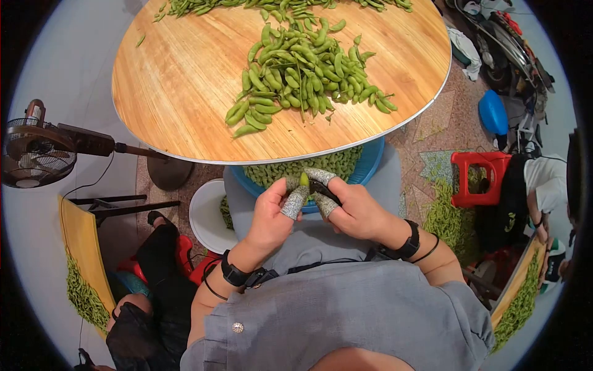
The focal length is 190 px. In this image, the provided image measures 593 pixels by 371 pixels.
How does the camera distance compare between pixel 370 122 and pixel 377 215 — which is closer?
pixel 377 215

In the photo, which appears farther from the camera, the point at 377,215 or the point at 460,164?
the point at 460,164

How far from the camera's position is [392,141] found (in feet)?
3.41

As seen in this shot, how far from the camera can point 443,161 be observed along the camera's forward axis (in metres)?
1.02

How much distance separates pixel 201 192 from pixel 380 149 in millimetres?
675

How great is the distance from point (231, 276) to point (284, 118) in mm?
271

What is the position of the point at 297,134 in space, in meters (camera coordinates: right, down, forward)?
(0.006, -0.069, 0.302)

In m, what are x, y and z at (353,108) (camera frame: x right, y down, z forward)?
(0.102, -0.119, 0.299)

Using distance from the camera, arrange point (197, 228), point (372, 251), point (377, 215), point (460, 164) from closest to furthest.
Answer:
point (377, 215) → point (372, 251) → point (197, 228) → point (460, 164)

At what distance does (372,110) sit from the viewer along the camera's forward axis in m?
0.30

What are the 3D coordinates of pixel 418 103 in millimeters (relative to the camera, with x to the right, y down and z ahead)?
(246, -147, 293)

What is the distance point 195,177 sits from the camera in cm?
107.6

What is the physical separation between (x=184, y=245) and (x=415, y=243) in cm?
121.4

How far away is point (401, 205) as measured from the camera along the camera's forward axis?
104.3cm

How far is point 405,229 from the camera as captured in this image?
0.24 meters

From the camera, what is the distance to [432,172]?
102.3 cm

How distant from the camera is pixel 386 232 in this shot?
0.766 feet

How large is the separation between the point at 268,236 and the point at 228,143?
0.17 metres

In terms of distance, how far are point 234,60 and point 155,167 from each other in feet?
3.73

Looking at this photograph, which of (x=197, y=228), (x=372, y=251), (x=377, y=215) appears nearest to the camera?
(x=377, y=215)

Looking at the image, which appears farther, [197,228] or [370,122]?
[197,228]

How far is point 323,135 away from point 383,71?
0.19 metres

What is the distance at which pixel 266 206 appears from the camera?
25.3cm
